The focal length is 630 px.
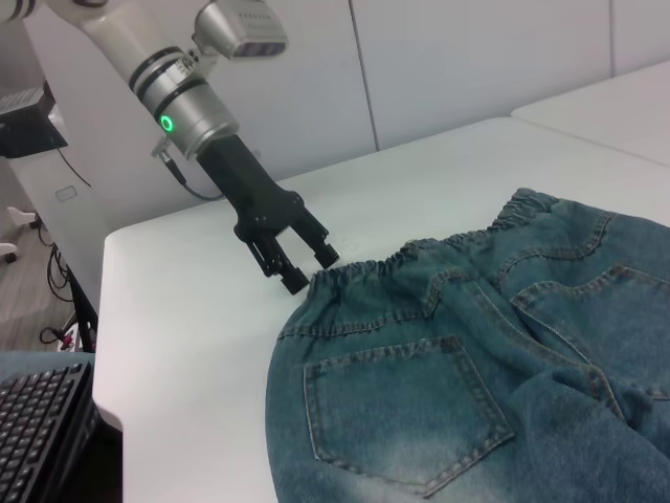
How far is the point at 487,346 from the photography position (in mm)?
442

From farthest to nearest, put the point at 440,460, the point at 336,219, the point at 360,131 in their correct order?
the point at 360,131, the point at 336,219, the point at 440,460

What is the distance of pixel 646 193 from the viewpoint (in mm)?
602

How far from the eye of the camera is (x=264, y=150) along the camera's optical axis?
2.884 feet

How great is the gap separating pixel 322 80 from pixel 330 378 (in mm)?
513

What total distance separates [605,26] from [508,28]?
0.497ft

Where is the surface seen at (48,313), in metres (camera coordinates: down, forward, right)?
(0.218, 2.306, -1.054)

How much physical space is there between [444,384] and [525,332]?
2.78 inches

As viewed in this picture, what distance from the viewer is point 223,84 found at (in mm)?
823

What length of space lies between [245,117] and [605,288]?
54.0 centimetres

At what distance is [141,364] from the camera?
0.53 m

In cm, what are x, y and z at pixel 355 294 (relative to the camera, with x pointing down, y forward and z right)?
(3.6, 53.8, 1.2)

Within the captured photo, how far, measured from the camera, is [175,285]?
658mm

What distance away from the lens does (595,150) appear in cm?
72.5

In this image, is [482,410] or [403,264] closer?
[482,410]

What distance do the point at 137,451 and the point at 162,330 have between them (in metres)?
0.16

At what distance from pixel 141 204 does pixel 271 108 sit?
0.22 meters

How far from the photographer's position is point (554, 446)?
1.137ft

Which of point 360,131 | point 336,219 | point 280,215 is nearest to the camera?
point 280,215

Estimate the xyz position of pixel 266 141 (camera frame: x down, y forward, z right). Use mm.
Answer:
(-153, 874, -103)

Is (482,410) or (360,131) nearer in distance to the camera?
(482,410)

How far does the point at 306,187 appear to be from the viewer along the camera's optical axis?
2.756ft
